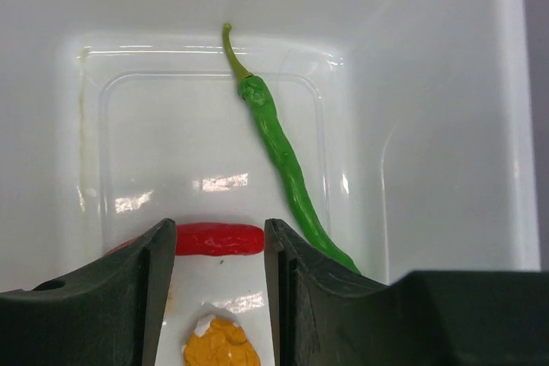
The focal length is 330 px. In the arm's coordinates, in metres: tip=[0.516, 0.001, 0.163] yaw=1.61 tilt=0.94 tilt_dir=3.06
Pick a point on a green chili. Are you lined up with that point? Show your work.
Green chili: pixel (254, 91)
Going straight down, the gripper lands at: (199, 214)
Offset right in the picture ≈ 0.045 m
Offset up in the picture ≈ 0.104 m
Picture right, in the arm's axes = (cos(yaw), sin(yaw)) = (cos(1.61), sin(1.61)) = (-0.039, 0.999)
Picture up, in the arm's axes = (-sin(yaw), cos(yaw)) = (-0.999, -0.039)
Move = offset right * picture right + offset up * picture up = 0.045 * (-0.039, 0.999) + 0.104 * (-0.999, -0.039) = (-0.106, 0.041) m
Goal = tip + move = (0.516, 0.001) + (-0.106, 0.041) = (0.410, 0.042) m
Distance to move = sqrt((-0.106)^2 + 0.041^2) = 0.114 m
Lined up (within 0.02 m)? 0.114 >= 0.02, so no
